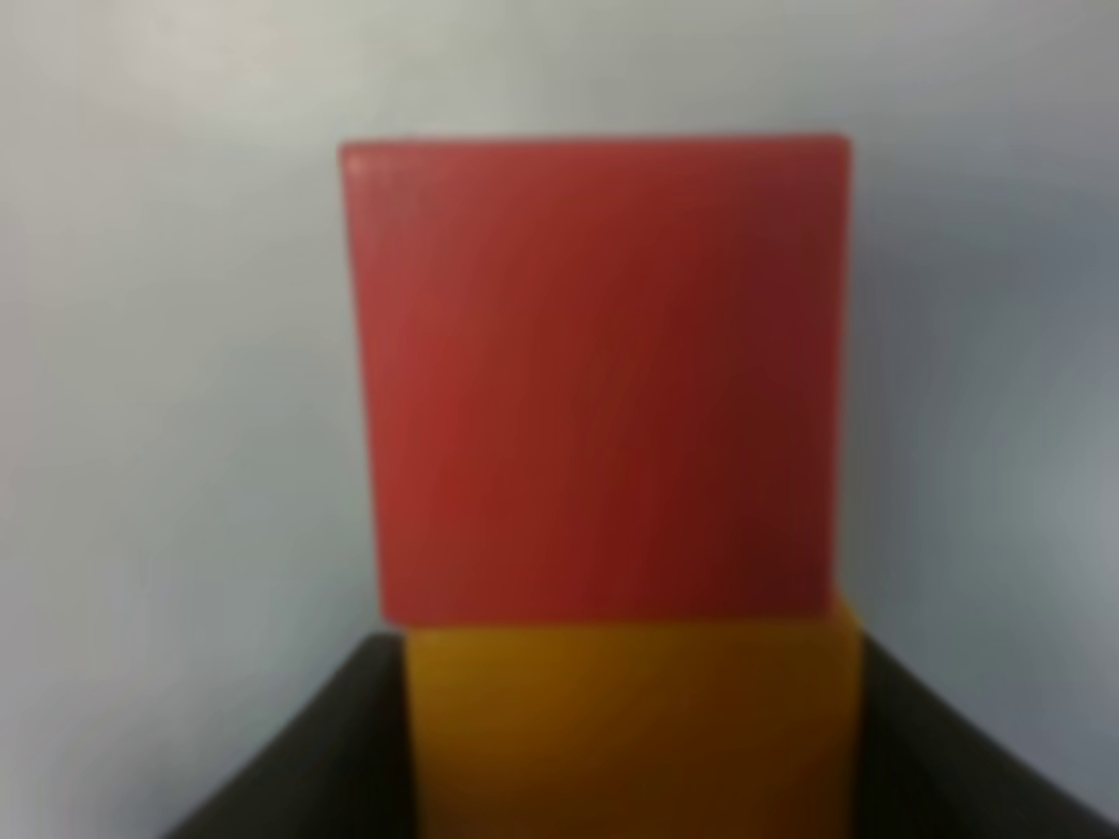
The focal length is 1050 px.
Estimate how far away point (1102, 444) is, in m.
0.125
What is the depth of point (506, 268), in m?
0.085
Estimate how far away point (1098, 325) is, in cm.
12.2
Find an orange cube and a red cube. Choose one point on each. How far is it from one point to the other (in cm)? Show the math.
Orange cube: pixel (632, 726), depth ≈ 10.0 cm
Red cube: pixel (597, 374), depth ≈ 8.8 cm
Difference in the image plane ≈ 3.3 cm
Depth difference = 10.0 - 8.8 = 1.2 cm
Total distance = √(difference in the image plane² + depth difference²) = √(3.3² + 1.2²) = 3.5 cm
